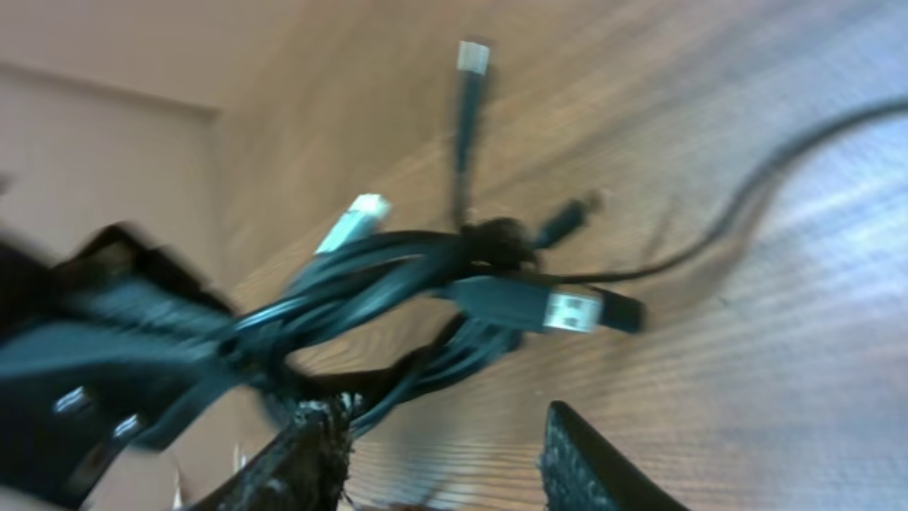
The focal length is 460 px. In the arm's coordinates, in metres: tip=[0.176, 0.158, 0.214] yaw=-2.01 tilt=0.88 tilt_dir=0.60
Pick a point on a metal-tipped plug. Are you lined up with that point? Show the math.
Metal-tipped plug: pixel (589, 311)
Going straight down, the gripper lands at: (750, 310)
Error right in the picture ≈ 0.001 m
Error up in the picture ≈ 0.018 m
Picture right, in the arm's axes = (cos(yaw), sin(yaw)) = (cos(-2.01), sin(-2.01)) = (-0.425, -0.905)
Picture up, in the arm's axes = (-sin(yaw), cos(yaw)) = (0.905, -0.425)
Move = error right × picture right + error up × picture up = 0.001 × (-0.425, -0.905) + 0.018 × (0.905, -0.425) = (0.016, -0.009) m
Goal = tip + move = (0.176, 0.158) + (0.016, -0.009) = (0.192, 0.149) m
Distance to move = √(0.016² + (-0.009)²) = 0.018 m
Lined up (within 0.02 m)? 0.018 < 0.02, so yes
